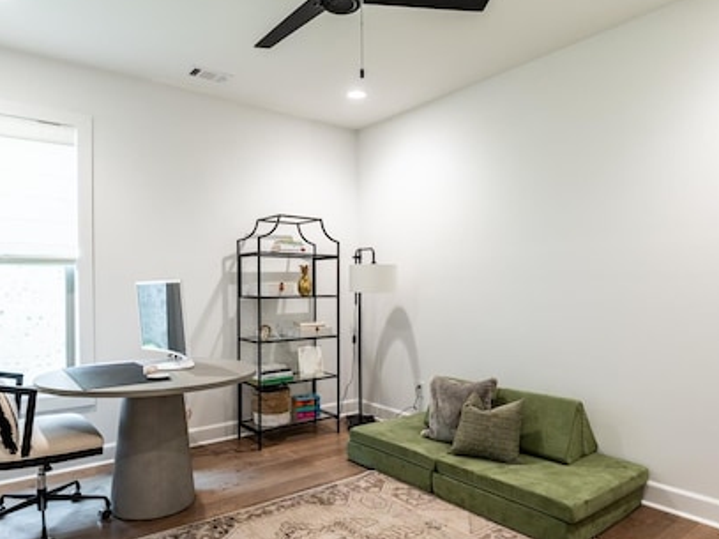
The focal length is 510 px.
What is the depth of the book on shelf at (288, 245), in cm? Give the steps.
Endpoints: (270, 245), (312, 248)
Real size: about 36.1 cm
Size in the image = sqrt((312 - 270)^2 + (248 - 245)^2) = 42 px
Distance from the camera = focal length * real size / size in the image = 510 * 36.1 / 42 = 438.4 cm
